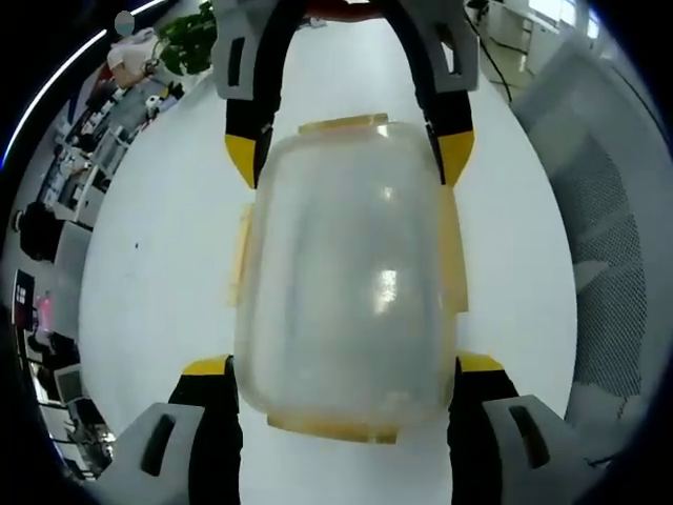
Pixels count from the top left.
Give me the direct distance from the white table seen at (158, 264) to the surface at (470, 245). In centimeters, please. Answer: 37.0cm.
Would you say the surface at (241, 404) is behind the white table seen at (158, 264), depth-wise, from the camera's view? Answer: No.
Need depth of the surface at (470, 245) from the camera. In centimeters, please. Answer: 15.9cm.
Check which of the surface at (485, 281) and the surface at (178, 145) is farther from the camera. Answer: The surface at (178, 145).
What depth does the camera see the surface at (385, 187) at? In centimeters, please. Answer: 15.4cm.
What's the range from the camera to the surface at (253, 93)? In centimeters, please. Answer: 8.7cm.
